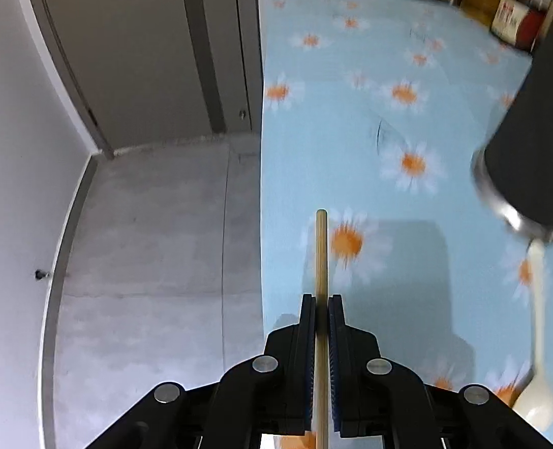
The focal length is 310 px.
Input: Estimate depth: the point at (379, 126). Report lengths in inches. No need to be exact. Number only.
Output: 11
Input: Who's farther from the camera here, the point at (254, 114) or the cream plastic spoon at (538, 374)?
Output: point at (254, 114)
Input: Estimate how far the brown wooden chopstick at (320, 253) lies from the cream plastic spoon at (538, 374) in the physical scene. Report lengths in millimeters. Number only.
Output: 175
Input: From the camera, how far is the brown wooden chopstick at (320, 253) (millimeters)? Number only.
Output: 139
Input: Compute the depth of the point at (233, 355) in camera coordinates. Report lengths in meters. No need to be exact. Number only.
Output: 0.99
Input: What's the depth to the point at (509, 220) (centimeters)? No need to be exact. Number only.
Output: 20
